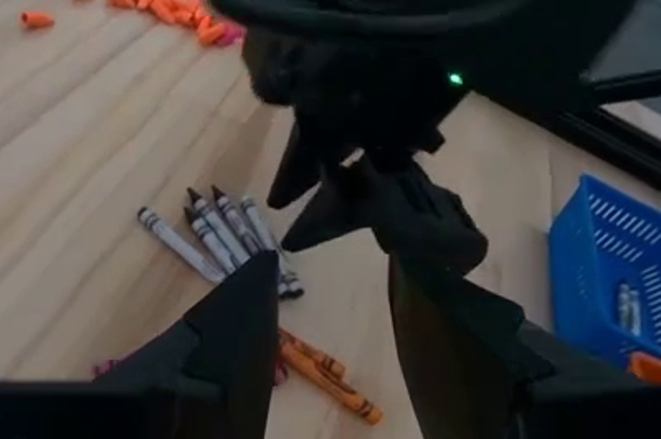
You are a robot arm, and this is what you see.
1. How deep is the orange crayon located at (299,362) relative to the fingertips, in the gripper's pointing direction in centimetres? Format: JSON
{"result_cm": 15.4}
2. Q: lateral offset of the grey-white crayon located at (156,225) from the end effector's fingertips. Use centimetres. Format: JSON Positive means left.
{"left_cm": 9.6}
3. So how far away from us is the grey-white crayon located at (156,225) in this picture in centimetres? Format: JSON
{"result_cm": 33.0}
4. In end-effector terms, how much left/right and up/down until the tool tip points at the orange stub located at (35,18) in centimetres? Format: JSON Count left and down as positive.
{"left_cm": 21.1, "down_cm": -3.7}
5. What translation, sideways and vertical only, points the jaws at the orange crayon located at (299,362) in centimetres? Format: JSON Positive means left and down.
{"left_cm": 0.8, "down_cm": 14.1}
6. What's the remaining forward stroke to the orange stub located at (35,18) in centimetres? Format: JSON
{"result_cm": 33.3}
